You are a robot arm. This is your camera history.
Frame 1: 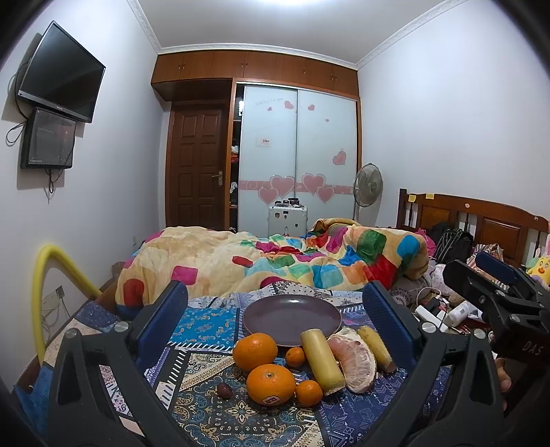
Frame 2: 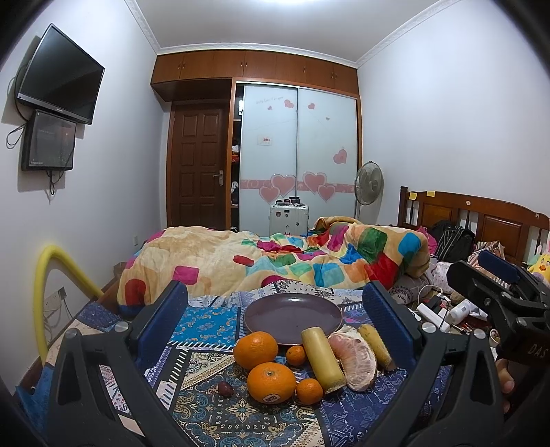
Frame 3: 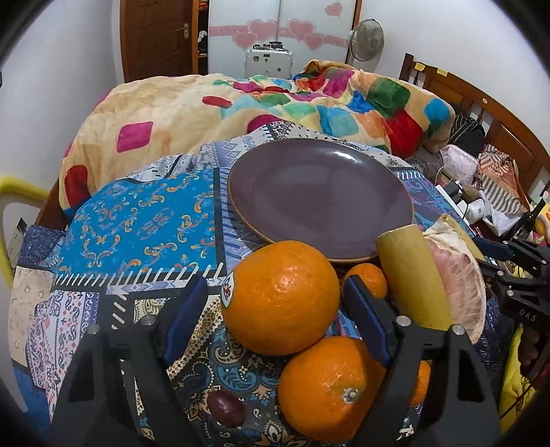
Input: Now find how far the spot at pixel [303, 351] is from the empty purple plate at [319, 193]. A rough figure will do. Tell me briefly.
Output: Around 16 centimetres, point to point.
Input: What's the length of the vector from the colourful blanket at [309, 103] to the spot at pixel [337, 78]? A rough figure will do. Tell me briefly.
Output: Straight line: 38 centimetres.
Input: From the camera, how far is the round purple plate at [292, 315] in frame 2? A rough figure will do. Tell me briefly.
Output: The depth is 42 centimetres.
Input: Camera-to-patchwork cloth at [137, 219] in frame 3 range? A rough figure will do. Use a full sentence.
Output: The camera is 18 centimetres from the patchwork cloth at [137, 219] in frame 3.
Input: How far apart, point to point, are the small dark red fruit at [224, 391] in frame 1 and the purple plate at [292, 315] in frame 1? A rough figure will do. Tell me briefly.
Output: Around 24 centimetres, point to point.
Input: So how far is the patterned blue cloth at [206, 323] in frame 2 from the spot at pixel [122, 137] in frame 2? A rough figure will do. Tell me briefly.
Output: Estimated: 194 centimetres.
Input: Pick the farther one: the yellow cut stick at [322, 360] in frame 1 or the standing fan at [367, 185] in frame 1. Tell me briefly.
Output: That's the standing fan.
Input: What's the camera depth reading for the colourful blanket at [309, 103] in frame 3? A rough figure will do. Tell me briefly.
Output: I'd estimate 51 centimetres.
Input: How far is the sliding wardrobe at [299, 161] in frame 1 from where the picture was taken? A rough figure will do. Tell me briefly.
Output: That's 226 centimetres.
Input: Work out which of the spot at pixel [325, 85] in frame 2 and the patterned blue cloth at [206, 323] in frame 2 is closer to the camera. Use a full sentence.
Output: The patterned blue cloth at [206, 323] in frame 2 is in front.
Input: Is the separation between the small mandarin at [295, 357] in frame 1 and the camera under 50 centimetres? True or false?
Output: true
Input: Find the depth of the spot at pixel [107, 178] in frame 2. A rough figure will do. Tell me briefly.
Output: Somewhere near 129 centimetres.
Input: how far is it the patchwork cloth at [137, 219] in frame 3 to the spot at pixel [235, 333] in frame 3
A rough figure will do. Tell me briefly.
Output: Straight line: 16 centimetres.
